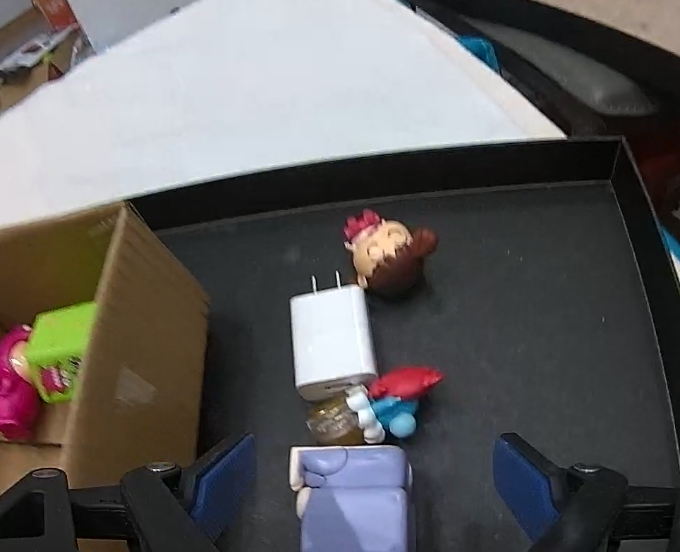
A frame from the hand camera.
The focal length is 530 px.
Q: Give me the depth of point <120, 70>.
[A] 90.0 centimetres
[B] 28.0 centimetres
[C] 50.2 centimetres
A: C
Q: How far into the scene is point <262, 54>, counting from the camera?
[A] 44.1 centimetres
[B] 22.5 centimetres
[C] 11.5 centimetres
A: A
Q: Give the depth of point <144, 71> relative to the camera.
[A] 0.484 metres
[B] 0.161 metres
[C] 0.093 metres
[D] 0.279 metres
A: A
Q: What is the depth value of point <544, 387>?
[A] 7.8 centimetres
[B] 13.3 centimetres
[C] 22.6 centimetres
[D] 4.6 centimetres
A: C
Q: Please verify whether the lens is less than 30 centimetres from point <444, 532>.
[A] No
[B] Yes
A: B
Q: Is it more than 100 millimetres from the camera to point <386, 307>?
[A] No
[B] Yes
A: B
